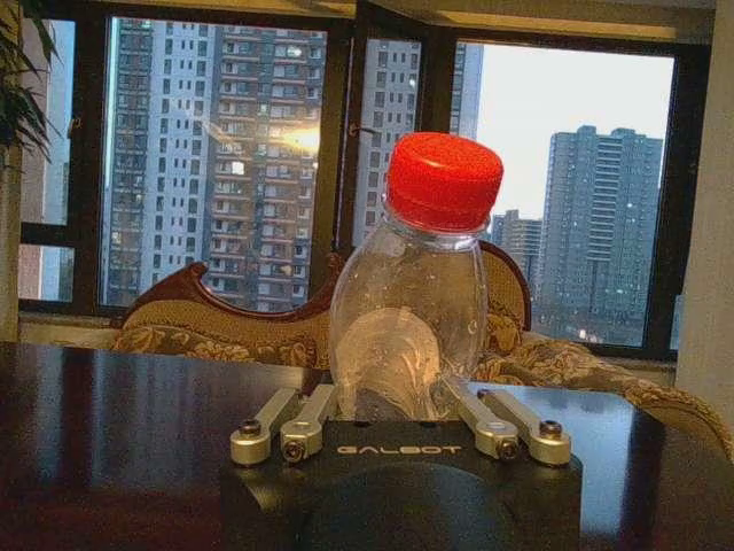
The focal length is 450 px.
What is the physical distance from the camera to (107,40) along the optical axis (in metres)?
2.18

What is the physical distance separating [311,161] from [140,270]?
3.438 ft

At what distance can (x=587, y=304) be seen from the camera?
2.17 metres

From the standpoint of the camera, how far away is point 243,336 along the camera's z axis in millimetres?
1602

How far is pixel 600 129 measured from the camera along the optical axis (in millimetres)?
2140

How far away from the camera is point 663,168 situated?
2103 mm

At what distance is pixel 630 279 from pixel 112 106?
2.70m

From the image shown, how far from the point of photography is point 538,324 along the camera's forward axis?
2193 mm

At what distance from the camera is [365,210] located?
2.20 m

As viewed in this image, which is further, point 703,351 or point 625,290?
point 625,290

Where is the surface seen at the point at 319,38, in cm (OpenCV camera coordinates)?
(-20.5, -116.9, 218.9)

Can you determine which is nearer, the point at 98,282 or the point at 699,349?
the point at 699,349

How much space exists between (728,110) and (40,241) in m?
3.02

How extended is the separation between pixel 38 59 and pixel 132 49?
40.7 centimetres

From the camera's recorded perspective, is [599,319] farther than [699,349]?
Yes

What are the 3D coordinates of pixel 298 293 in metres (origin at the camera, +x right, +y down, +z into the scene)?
(-0.319, 0.085, 2.296)

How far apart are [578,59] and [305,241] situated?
1591 millimetres

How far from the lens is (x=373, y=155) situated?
2183 mm

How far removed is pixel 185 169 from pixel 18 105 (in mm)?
718

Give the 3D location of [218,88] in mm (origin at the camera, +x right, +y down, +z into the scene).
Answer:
(-714, -940, 2234)

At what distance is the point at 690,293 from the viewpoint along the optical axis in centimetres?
163.8
